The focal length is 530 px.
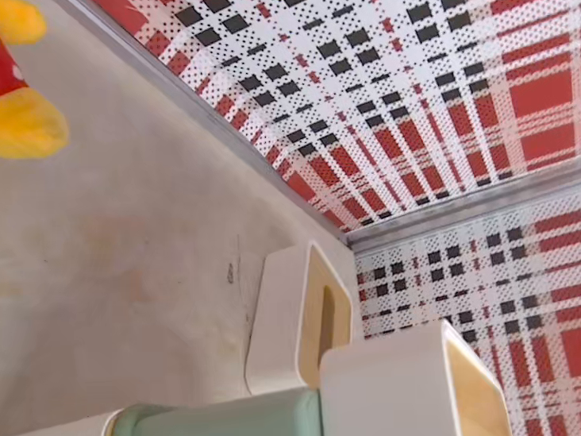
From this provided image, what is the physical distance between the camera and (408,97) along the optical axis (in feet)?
2.278

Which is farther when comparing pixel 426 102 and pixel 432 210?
pixel 432 210

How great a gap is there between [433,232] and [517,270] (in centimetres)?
15.6

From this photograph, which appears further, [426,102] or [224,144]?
[426,102]

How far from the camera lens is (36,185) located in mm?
387

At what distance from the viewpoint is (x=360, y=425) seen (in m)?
0.197

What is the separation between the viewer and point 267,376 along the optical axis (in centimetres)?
51.9

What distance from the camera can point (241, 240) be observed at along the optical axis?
60.8cm

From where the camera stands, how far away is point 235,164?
644 mm

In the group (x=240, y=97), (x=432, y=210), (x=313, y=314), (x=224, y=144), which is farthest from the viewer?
(x=432, y=210)

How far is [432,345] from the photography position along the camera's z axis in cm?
19.9

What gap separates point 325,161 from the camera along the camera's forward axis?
803 mm

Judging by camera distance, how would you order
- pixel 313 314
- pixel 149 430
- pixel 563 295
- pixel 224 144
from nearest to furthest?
pixel 149 430
pixel 313 314
pixel 224 144
pixel 563 295

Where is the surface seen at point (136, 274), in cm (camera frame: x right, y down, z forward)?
(-12.4, 4.5, 44.3)

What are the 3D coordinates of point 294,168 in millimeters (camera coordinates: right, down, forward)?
(8, -62, 809)

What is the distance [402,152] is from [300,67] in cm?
22.2

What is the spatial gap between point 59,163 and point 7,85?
102mm

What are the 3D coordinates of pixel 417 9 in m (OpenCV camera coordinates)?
(0.131, -0.192, 0.577)

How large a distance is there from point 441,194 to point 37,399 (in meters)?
0.715

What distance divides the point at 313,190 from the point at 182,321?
418 mm

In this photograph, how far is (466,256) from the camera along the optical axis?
2.931 ft

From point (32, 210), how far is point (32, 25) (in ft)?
0.349

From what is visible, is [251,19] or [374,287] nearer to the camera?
[251,19]
